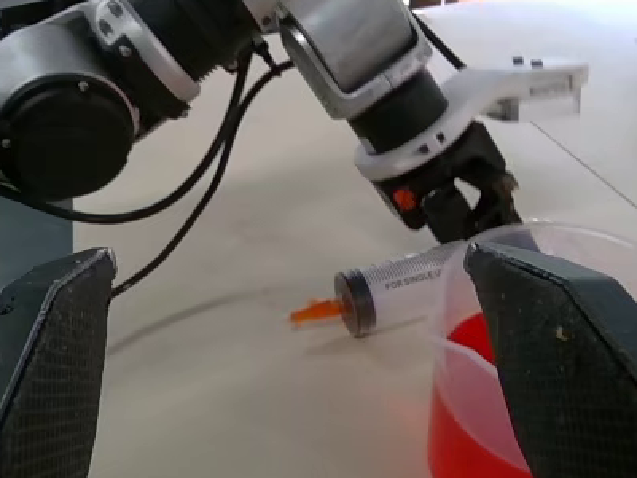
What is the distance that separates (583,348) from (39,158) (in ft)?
0.824

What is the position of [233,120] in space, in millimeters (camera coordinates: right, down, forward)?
(-50, -69, 362)

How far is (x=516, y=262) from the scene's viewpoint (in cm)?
9.3

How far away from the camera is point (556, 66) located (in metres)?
0.334

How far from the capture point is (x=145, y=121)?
0.302 metres

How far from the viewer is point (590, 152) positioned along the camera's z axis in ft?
1.677

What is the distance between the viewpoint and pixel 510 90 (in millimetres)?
327

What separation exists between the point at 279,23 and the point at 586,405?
255 mm

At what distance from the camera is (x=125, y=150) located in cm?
28.6

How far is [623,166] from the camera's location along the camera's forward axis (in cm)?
49.4

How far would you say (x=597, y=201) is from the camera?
45.5 centimetres

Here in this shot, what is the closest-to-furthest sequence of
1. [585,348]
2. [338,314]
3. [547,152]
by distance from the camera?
[585,348] → [338,314] → [547,152]

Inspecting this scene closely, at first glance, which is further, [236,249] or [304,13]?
[236,249]

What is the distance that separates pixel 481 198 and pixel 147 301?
0.201m

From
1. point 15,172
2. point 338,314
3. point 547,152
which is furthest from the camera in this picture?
point 547,152

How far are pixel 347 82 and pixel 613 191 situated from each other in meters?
0.254

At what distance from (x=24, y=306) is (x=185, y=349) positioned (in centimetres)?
28.4

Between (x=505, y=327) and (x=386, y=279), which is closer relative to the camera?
(x=505, y=327)

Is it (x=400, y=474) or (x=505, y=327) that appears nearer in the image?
(x=505, y=327)

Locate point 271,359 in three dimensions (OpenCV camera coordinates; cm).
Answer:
(-2.6, 6.5, 34.3)

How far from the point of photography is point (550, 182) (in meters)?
0.477

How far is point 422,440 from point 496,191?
13.1 cm

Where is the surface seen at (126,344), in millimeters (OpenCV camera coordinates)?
(-110, 61, 349)
